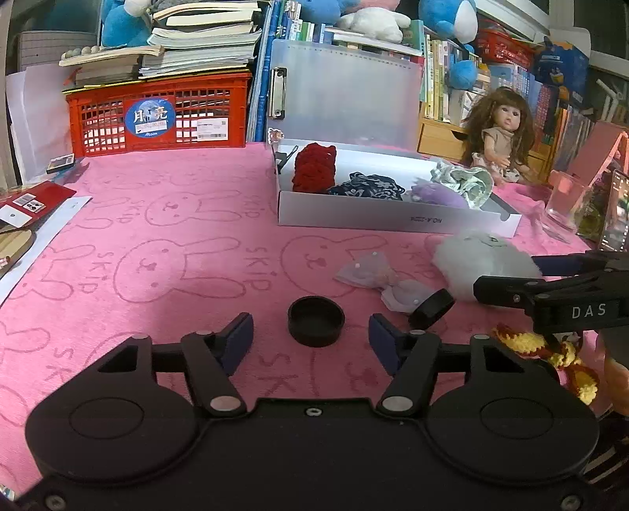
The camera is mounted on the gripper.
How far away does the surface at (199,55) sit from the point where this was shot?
16.1 inches.

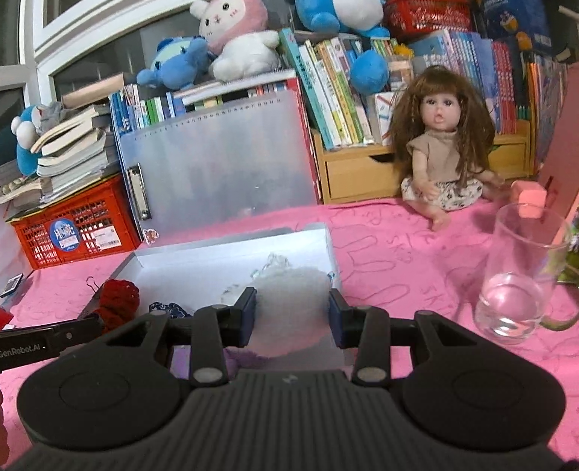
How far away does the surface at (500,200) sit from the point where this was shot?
14.7 inches.

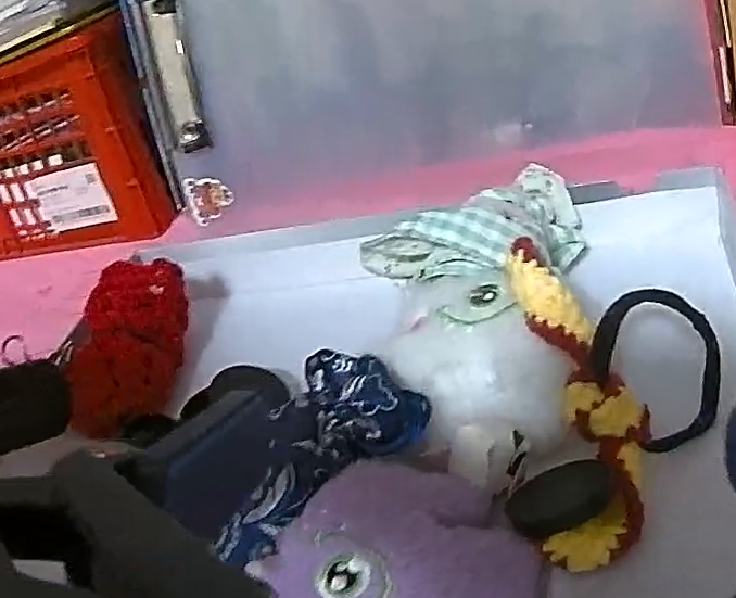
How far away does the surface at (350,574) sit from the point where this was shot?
8.4 inches.

